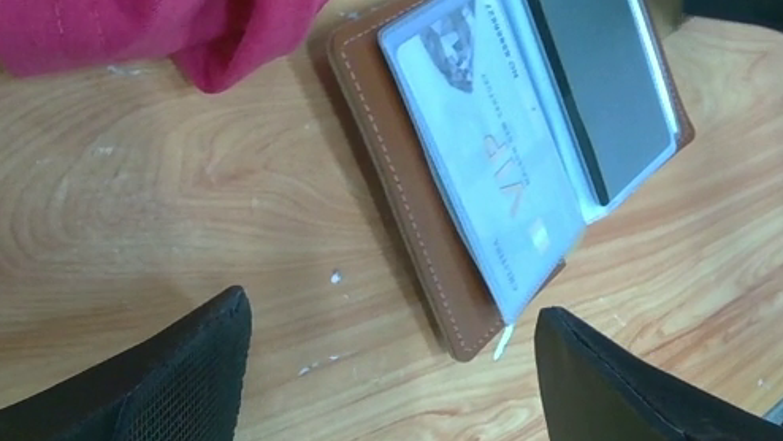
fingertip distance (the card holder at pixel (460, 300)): 5.5 centimetres
